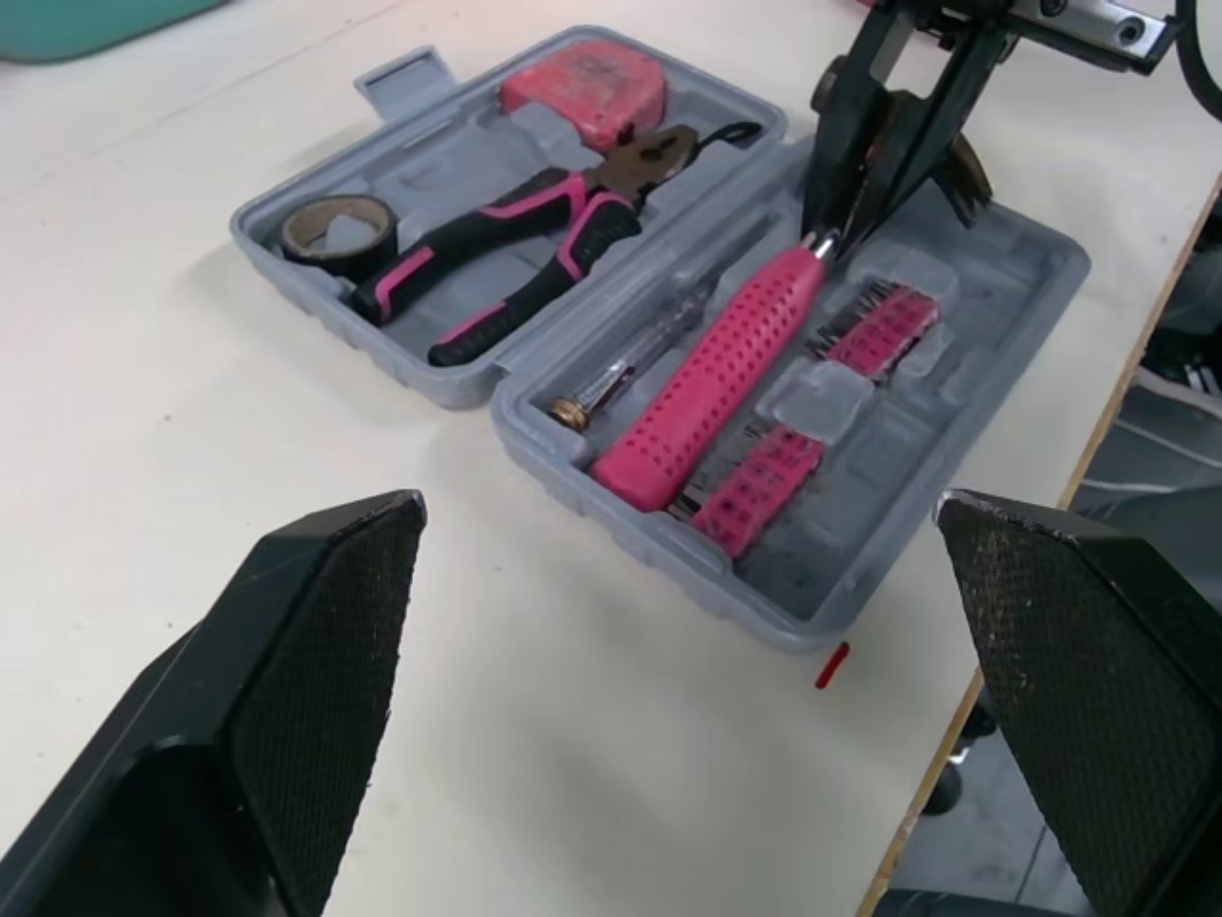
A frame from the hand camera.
Operator: For my lab report, what is the width of the pink dotted-grip hammer at x=652, y=459?
Robot: 0.9 inches
Operator: In this picture, how far from the camera is the pink dotted-grip hammer at x=652, y=459?
[A] 4.5 inches
[B] 8.7 inches
Robot: [B] 8.7 inches
Operator: the depth at the dark tape roll at x=302, y=228?
[A] 22.9 inches
[B] 11.0 inches
Robot: [B] 11.0 inches
